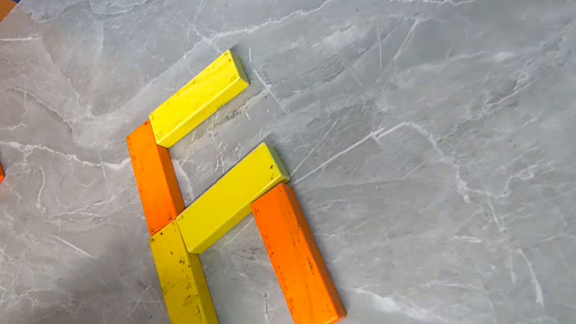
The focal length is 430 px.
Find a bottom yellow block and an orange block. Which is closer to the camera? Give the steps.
Bottom yellow block: pixel (181, 275), depth ~ 31.4 cm
Orange block: pixel (310, 294), depth ~ 26.6 cm
Compare the depths: 26.6 < 31.4
Closer: orange block
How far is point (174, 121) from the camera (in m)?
0.352
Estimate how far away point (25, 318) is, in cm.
40.6
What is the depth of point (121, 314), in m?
0.353
